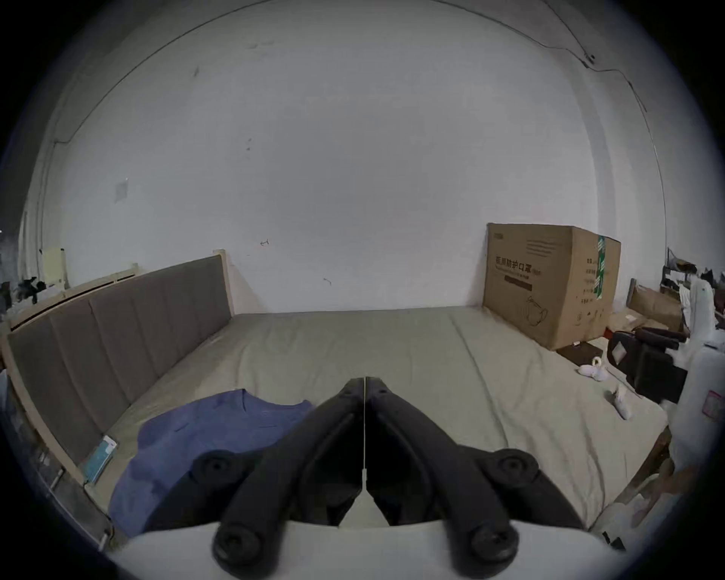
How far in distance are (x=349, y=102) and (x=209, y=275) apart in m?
1.152

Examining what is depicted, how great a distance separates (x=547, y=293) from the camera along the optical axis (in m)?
0.669

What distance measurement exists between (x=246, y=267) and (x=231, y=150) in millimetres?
691

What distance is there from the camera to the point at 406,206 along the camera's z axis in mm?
1036

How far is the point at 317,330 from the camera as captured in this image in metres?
0.914

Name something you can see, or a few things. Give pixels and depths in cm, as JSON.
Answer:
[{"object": "blue shirt", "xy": [203, 434], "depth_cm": 33.6}]

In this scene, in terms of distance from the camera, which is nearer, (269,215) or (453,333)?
(453,333)

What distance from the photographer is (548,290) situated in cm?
66.4

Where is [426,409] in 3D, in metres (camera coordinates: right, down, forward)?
(0.156, 0.290, 0.460)

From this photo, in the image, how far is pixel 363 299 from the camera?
3.797 ft

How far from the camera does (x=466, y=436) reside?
0.362 metres

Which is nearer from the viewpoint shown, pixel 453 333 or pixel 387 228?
pixel 453 333

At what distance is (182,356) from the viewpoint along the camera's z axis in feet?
2.088

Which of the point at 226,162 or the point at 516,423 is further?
the point at 226,162

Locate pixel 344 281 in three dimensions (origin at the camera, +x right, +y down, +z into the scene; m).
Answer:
(-0.097, -0.048, 1.127)

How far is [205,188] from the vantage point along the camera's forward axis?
93.4cm

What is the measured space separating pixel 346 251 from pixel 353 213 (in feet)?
0.652

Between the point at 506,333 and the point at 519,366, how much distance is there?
266mm
